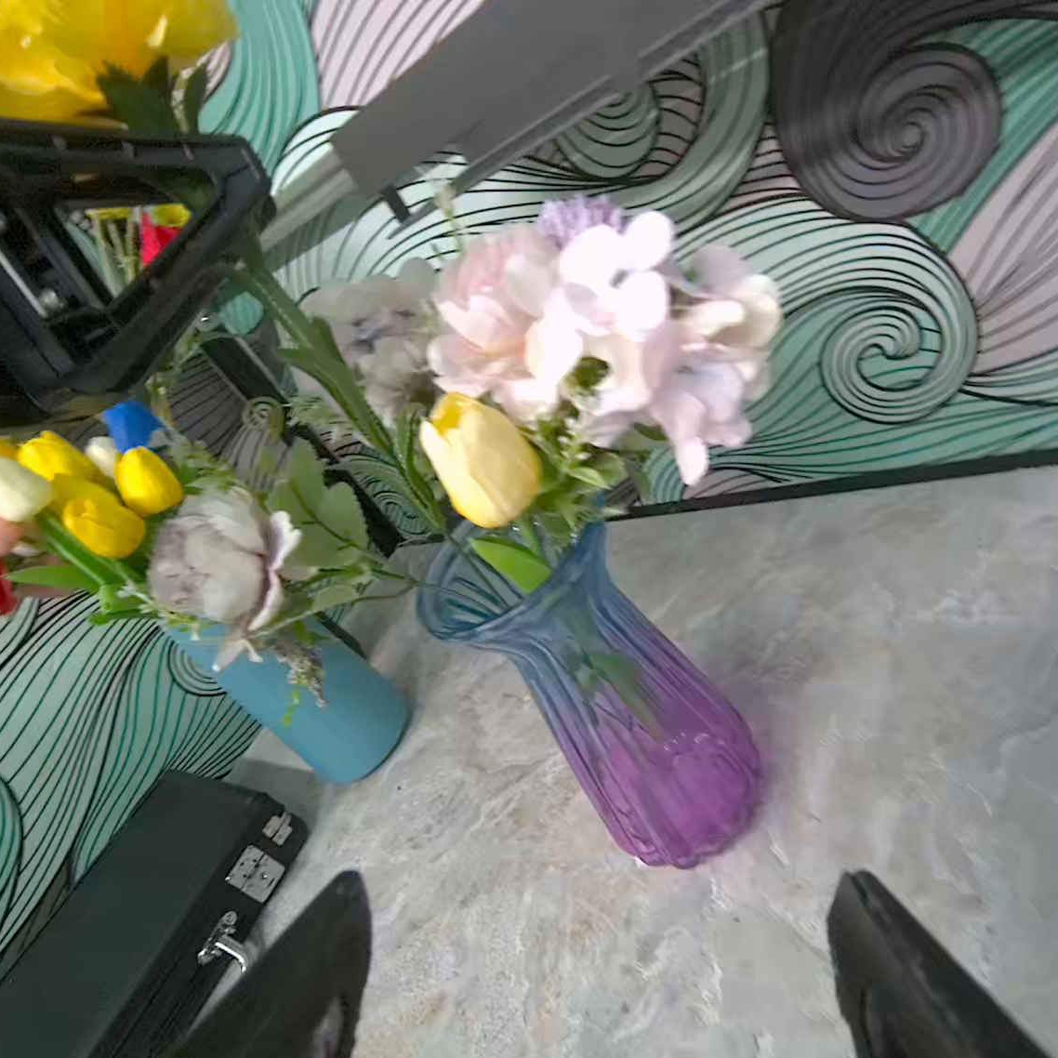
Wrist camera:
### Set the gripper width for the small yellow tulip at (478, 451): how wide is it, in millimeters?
Approx. 29 millimeters

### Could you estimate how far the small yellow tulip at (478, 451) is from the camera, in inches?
Approx. 7.7 inches

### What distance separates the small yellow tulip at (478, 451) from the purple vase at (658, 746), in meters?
Approx. 0.200 meters

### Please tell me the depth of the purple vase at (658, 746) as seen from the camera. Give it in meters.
Approx. 0.334 meters

